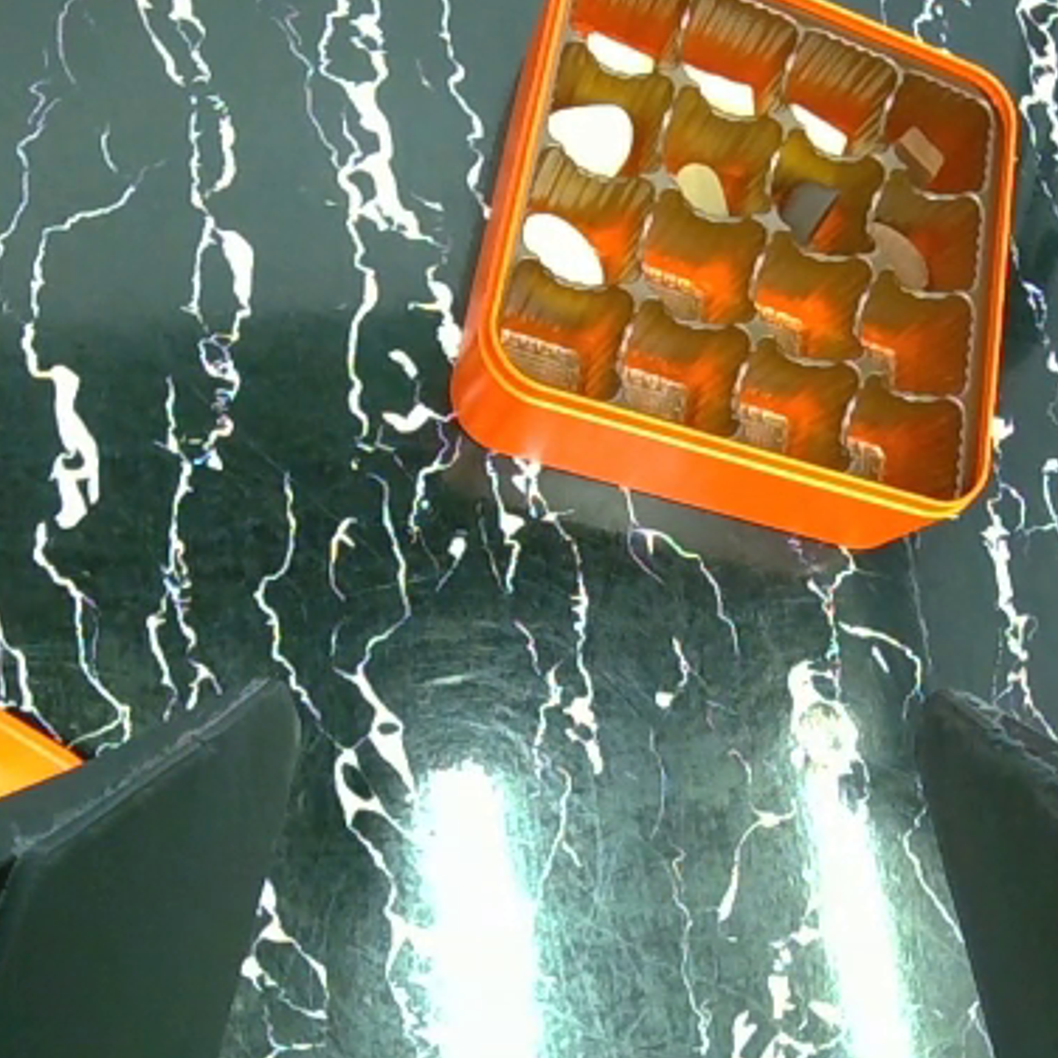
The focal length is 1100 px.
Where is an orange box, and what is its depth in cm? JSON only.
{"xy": [800, 113], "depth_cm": 43.1}
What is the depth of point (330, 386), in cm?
37.4
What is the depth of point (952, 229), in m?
0.427
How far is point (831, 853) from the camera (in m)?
0.400
